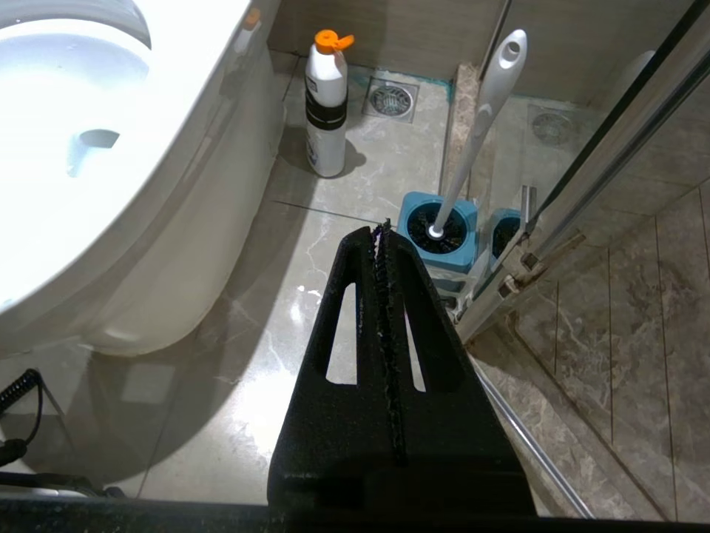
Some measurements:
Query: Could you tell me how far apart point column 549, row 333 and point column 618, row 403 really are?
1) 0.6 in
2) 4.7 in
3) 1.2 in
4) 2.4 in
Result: 2
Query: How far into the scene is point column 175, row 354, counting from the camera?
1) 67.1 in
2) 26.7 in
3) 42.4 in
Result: 2
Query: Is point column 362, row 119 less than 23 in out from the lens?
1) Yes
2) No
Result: 2
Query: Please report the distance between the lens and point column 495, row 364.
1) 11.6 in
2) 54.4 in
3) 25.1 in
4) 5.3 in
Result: 3
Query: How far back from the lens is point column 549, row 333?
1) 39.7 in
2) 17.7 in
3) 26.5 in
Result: 3
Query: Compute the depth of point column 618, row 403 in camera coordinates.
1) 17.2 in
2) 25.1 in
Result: 2
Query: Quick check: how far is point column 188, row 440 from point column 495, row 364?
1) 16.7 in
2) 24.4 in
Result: 1
